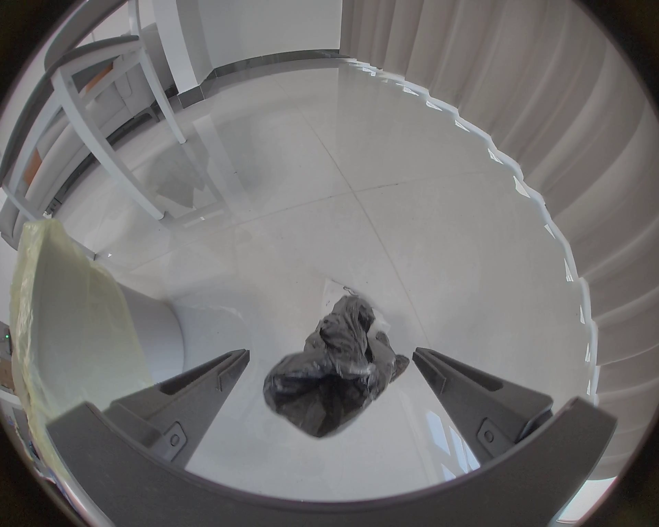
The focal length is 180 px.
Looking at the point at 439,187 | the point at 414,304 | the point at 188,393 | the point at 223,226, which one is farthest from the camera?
the point at 439,187

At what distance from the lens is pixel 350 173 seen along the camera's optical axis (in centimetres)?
36.8

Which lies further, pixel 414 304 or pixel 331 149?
pixel 331 149

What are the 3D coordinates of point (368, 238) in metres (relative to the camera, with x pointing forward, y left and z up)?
(0.305, -0.067, 0.045)

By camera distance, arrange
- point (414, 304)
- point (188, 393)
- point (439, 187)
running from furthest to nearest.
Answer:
point (439, 187), point (414, 304), point (188, 393)

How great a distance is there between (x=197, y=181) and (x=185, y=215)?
0.111 m

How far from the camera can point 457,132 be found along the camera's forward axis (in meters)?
0.512

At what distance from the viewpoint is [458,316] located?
0.257 meters

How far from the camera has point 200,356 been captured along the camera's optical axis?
22.4 centimetres

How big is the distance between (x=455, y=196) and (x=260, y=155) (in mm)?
496

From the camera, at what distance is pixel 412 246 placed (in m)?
0.303

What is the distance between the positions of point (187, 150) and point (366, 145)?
570mm

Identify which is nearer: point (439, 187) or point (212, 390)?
point (212, 390)

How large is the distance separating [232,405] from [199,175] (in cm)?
51.0

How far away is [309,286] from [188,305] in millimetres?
216

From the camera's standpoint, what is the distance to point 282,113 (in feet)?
1.620

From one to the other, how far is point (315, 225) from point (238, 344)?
0.235 m

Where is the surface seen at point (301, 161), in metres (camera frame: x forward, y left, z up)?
(0.381, 0.067, 0.243)

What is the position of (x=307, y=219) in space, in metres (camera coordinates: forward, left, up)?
(0.318, 0.041, 0.083)

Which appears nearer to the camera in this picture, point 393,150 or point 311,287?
point 311,287

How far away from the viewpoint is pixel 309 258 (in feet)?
0.949

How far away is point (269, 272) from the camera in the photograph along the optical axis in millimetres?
278

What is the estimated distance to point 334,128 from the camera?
44.7 centimetres
